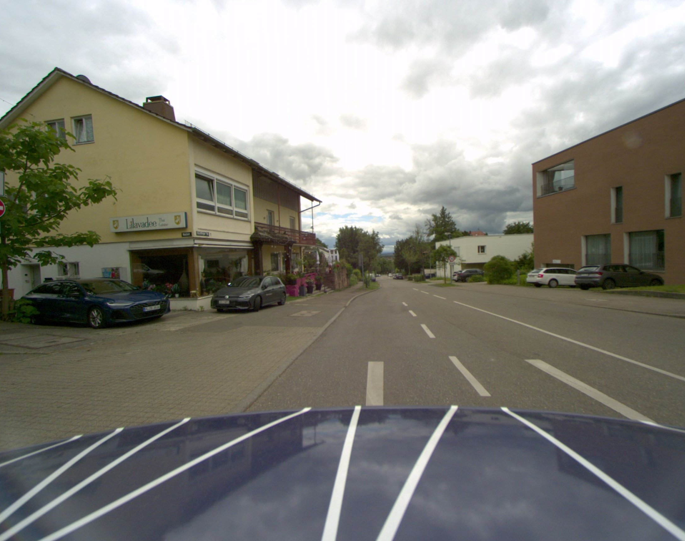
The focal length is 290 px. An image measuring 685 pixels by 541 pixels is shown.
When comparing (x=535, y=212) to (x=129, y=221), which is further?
(x=535, y=212)

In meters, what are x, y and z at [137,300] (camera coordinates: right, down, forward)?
(-6.18, 0.90, 9.06)

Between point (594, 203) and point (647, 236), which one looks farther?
point (594, 203)

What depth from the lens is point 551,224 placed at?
79.8ft

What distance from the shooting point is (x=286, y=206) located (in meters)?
23.1

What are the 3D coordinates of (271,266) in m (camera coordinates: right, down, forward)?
(-4.96, -0.27, 20.54)

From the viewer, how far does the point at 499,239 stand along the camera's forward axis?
47742 mm

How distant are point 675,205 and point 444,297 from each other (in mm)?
14813

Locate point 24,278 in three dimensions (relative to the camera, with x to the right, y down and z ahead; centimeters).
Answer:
(-1432, 35, 1381)

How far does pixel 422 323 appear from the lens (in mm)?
8583

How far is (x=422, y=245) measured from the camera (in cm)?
4101

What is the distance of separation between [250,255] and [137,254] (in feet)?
16.1

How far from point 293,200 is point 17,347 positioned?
19.5 meters

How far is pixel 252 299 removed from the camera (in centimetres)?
1136

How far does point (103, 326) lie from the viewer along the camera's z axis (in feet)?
27.5

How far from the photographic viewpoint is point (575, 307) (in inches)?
435

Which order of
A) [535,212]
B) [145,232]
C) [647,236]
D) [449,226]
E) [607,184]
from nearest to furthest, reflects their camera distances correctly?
[145,232] < [647,236] < [607,184] < [535,212] < [449,226]

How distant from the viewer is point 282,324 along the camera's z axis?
363 inches

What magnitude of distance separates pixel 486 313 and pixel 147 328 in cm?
1128

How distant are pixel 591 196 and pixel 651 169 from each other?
406 cm

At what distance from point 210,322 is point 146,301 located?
1937mm

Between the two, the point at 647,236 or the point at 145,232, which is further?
the point at 647,236

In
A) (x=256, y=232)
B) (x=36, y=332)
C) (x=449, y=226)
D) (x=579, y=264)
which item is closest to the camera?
(x=36, y=332)
